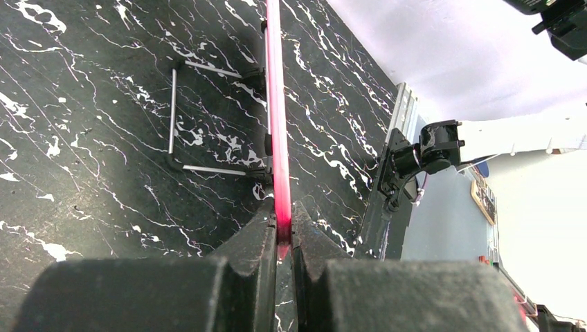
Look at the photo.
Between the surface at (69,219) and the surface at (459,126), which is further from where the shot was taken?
the surface at (459,126)
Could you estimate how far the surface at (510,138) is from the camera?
about 51.7 cm
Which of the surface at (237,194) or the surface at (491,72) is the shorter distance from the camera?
the surface at (237,194)
